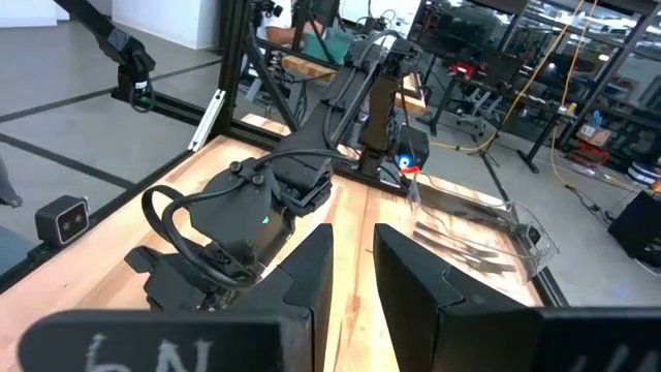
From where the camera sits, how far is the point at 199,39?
4.034 meters

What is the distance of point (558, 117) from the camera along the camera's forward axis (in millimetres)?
3875

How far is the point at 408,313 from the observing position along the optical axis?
0.078 metres

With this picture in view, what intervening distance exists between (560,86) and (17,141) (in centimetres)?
479.7

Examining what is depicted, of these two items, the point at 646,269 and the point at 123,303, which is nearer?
the point at 123,303

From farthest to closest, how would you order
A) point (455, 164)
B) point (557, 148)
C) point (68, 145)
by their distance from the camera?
1. point (557, 148)
2. point (455, 164)
3. point (68, 145)

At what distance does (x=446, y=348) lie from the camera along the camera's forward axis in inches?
2.39

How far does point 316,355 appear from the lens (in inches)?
2.36

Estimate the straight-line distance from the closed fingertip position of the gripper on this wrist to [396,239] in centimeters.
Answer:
1.8

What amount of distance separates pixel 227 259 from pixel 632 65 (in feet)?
16.791

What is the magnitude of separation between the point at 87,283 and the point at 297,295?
47.9 cm

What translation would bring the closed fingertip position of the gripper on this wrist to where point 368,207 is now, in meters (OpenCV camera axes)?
(0.084, 0.036, 0.698)

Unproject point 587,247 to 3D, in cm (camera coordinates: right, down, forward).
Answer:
(227.7, 55.4, 291.7)

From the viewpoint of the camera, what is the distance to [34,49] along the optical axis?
121.08 inches

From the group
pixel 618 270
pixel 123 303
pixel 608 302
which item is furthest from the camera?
pixel 618 270

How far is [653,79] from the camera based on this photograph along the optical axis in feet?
12.432

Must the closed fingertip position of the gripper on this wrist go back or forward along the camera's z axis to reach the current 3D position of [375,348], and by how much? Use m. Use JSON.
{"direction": "forward", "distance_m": 0.347}

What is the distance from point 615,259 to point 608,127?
2.040 m

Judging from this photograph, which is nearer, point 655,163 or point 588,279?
point 588,279

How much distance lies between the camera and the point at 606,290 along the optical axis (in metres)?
2.397

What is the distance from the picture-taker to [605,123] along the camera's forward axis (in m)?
4.041

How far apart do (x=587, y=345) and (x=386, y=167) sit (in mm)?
853

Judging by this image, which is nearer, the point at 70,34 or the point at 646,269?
the point at 646,269

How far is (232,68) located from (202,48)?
3.941 m

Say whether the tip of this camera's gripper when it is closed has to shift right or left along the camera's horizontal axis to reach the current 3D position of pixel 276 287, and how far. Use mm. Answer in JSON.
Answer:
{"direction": "left", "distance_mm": 21}

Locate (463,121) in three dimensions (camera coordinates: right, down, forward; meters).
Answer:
(1.621, -0.760, 4.027)

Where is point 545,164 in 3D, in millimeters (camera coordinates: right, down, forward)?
(2977, -270, 4555)
